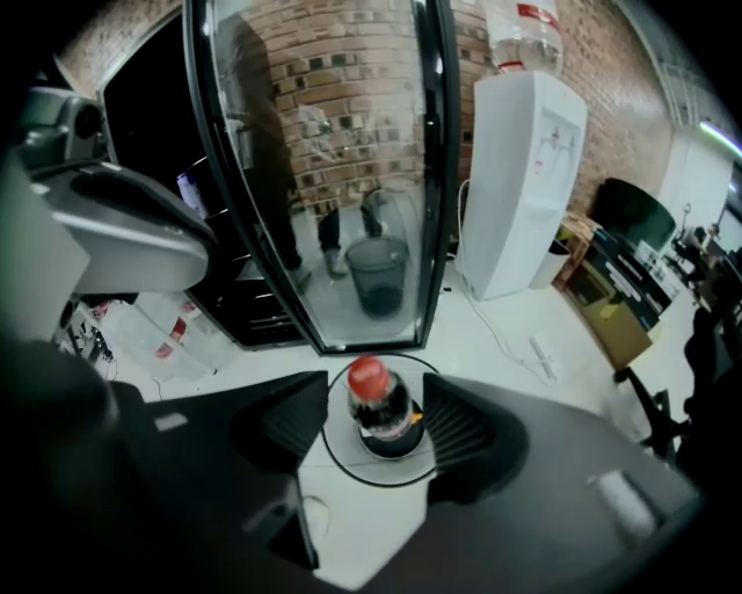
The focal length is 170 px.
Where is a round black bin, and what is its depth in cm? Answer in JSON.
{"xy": [377, 260], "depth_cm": 36.3}
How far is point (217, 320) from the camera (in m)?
0.492
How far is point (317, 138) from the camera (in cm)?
20.6
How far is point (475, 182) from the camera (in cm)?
55.9
